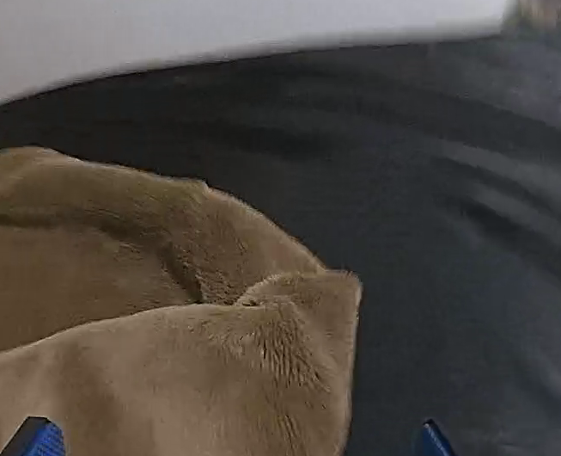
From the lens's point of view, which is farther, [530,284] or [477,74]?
[477,74]

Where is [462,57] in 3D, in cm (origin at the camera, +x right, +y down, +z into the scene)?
(14.5, -13.7, 39.2)

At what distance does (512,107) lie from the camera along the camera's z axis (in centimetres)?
33.7

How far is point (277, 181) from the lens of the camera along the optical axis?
319 millimetres

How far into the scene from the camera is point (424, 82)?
37.3cm

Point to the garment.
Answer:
(58, 361)

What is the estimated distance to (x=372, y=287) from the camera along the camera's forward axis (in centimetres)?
25.2

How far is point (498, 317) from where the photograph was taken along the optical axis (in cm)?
23.0

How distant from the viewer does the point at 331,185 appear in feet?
1.017

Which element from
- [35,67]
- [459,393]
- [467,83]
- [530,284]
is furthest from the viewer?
[35,67]

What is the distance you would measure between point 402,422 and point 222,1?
1.469 metres

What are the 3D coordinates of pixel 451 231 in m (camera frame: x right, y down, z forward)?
(0.090, 0.000, 0.271)

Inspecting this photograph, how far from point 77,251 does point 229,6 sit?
1.369 meters

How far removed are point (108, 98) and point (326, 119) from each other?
0.622 feet

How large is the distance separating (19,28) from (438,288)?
163.7 cm

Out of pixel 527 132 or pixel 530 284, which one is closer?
pixel 530 284

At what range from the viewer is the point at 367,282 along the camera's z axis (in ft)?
0.836

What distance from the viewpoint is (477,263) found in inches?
10.00
